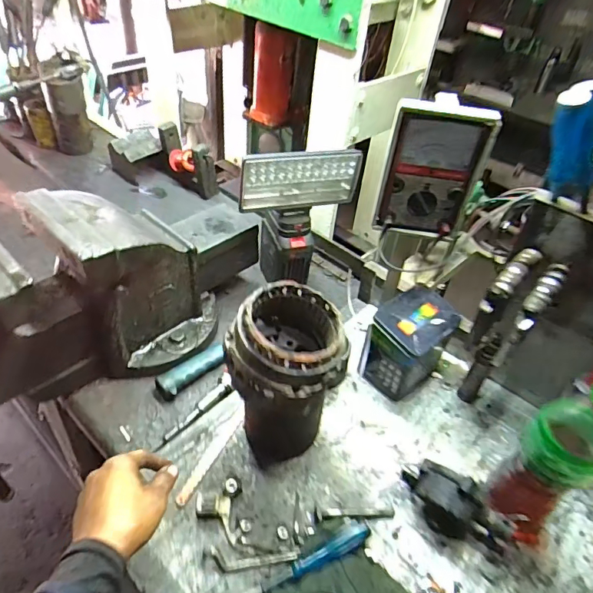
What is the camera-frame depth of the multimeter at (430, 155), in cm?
59.6
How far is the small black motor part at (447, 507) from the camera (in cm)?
55.9
